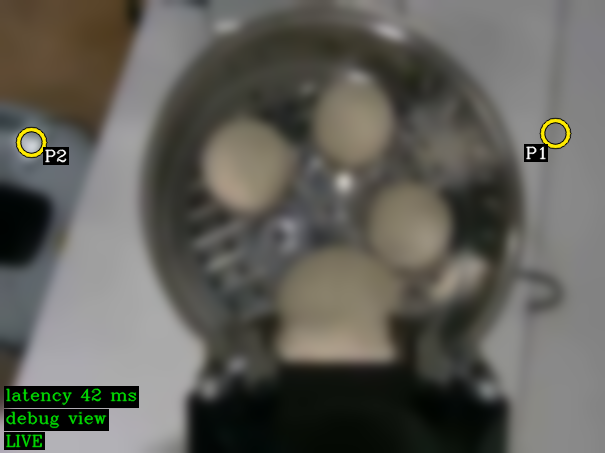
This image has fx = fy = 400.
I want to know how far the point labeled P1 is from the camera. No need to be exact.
58 centimetres
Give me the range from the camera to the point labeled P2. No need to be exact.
98 centimetres
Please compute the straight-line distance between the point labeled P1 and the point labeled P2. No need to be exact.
110 centimetres
